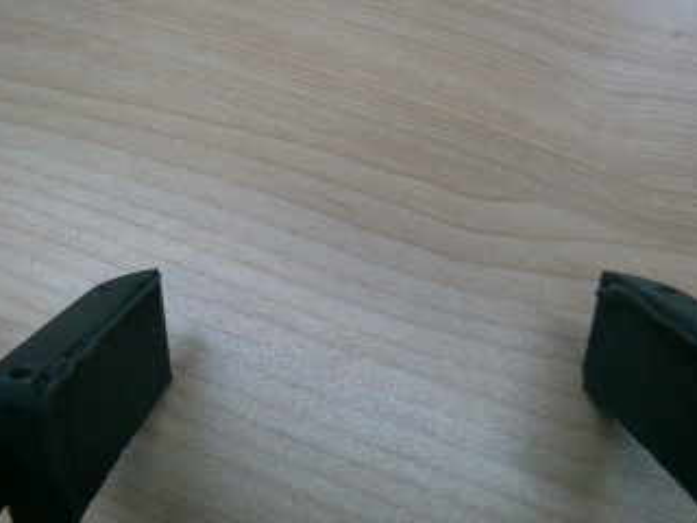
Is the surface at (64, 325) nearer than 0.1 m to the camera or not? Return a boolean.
true
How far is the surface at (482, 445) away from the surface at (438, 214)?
Looks like 0.053 m.
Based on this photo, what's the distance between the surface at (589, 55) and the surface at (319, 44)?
About 0.081 m.
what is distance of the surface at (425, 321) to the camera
About 0.104 m.
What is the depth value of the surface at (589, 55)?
Approximately 0.144 m.
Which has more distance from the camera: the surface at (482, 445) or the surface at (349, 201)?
It would be the surface at (349, 201).
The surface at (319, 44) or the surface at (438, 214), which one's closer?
the surface at (438, 214)
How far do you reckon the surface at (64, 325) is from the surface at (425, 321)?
Around 0.069 m, point to point.
